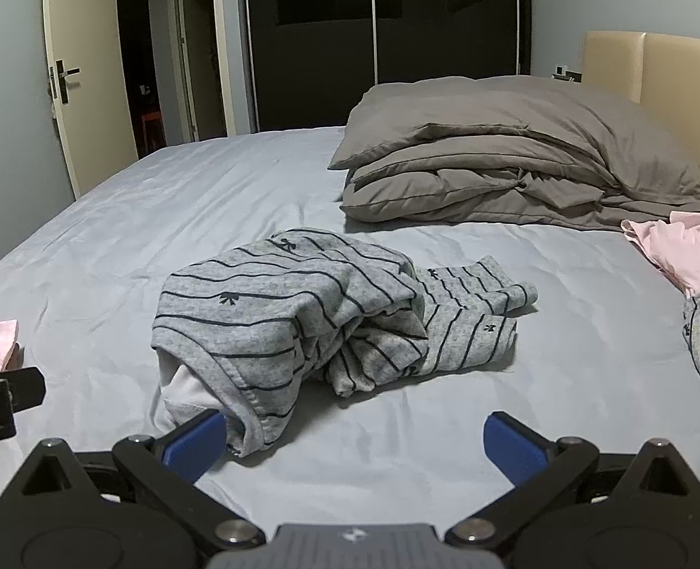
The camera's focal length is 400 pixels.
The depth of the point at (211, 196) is 0.879 m.
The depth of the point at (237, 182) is 0.946 m.
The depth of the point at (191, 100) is 3.241 m.
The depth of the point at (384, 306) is 0.353 m.
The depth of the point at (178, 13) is 2.761 m.
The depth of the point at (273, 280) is 0.331 m.
